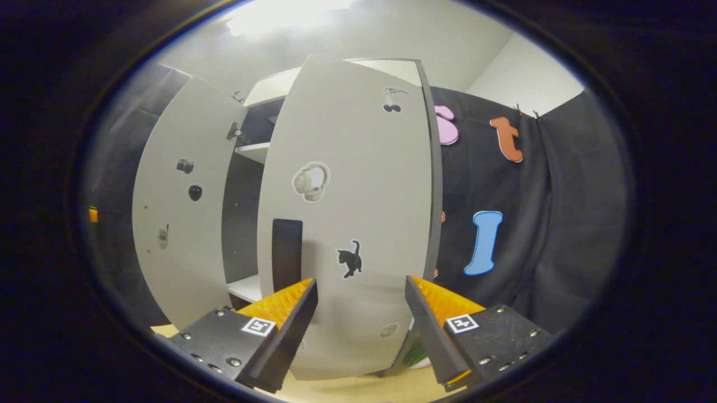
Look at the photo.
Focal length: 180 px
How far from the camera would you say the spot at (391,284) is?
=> 0.259m
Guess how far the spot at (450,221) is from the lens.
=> 0.628m
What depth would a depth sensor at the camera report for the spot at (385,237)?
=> 0.257m
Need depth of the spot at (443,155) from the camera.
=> 0.636m
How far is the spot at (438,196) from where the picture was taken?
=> 0.287m
